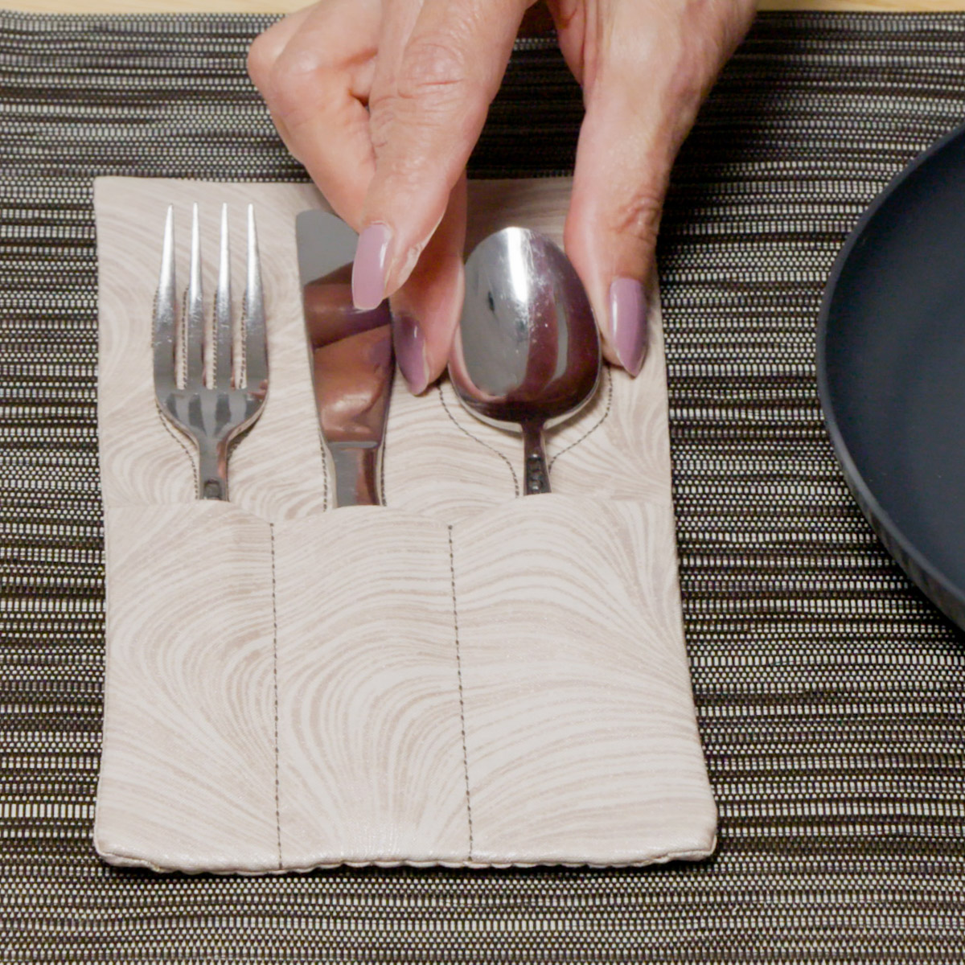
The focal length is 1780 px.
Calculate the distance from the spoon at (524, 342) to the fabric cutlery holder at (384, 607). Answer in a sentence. As the crow flies, the spoon at (524, 342) to the fabric cutlery holder at (384, 607) is 7.7 centimeters.
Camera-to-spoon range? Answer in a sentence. From the viewpoint of this photo, the spoon is 42.7 centimeters away.
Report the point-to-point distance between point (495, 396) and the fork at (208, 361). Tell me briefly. From point (495, 396) to the fork at (208, 361) it is 7.1 centimeters.
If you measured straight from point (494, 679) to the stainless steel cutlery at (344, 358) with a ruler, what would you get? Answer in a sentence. Between point (494, 679) and the stainless steel cutlery at (344, 358), the distance is 9.5 centimeters.
